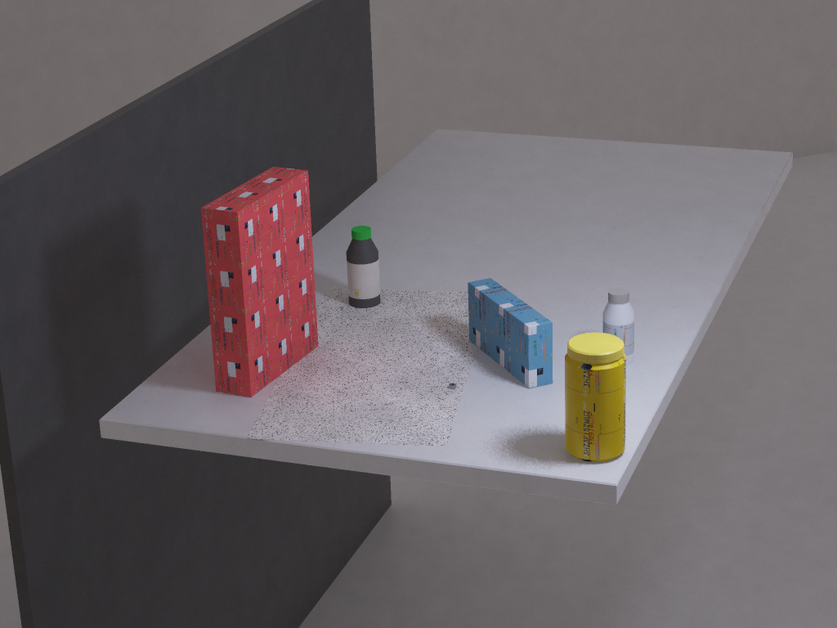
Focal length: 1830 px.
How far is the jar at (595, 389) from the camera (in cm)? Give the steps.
Real size ≈ 16.1 cm
Endpoints: (595, 333), (595, 461)
Size in pixels = 461 − 333 = 128 px
Distance from the camera = focal length × real size ÷ size in pixels = 1830 × 16.1 ÷ 128 = 230.2 cm
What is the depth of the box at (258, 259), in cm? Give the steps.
Real size ≈ 28.8 cm
Endpoints: (253, 178), (266, 385)
Size in pixels = √((266 − 253)² + (385 − 178)²) = 207 px
Distance from the camera = focal length × real size ÷ size in pixels = 1830 × 28.8 ÷ 207 = 254.6 cm
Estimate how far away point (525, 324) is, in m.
2.48
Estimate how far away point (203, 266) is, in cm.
305.1
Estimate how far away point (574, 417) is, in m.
2.28
